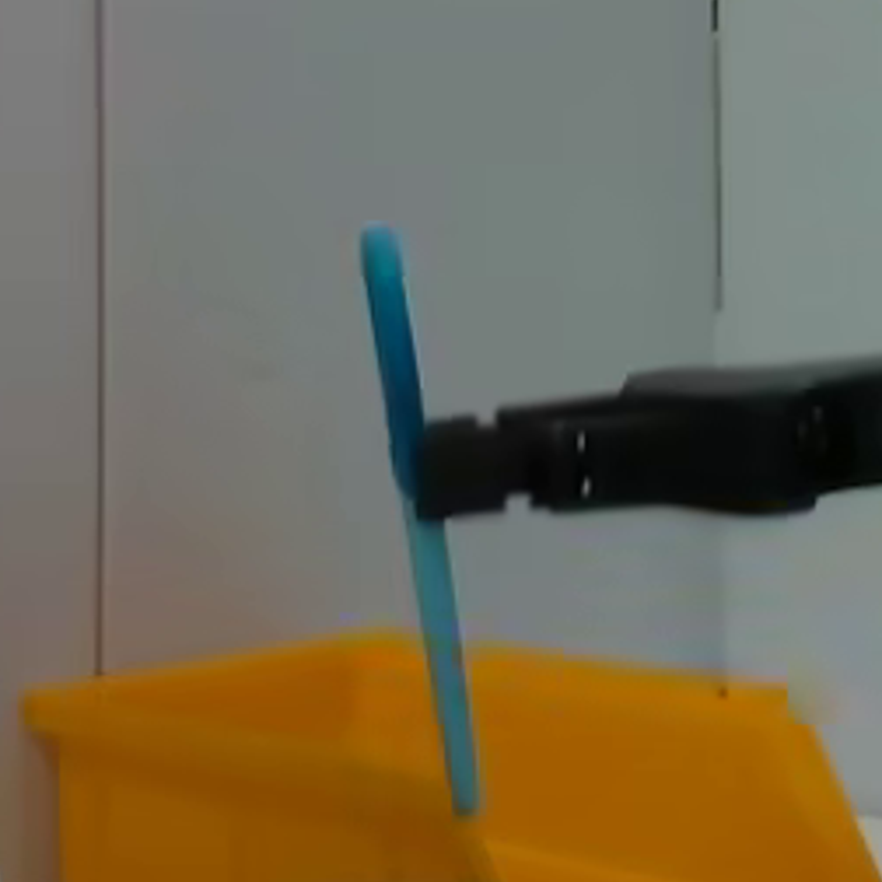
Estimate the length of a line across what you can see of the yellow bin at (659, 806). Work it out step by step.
Actual size ~ 23.1 cm
Edges: (64, 848), (866, 848)
Size in the image = 866 - 64 = 802 px
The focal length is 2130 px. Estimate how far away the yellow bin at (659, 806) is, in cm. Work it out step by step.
Depth = focal length * actual size / size in the image = 2130 * 23.1 / 802 = 61.4 cm
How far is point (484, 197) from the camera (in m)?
0.842
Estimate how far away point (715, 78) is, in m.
1.009
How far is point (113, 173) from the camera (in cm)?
66.6
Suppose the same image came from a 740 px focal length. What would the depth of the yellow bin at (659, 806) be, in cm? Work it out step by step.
Depth = focal length * actual size / size in the image = 740 * 23.1 / 802 = 21.3 cm
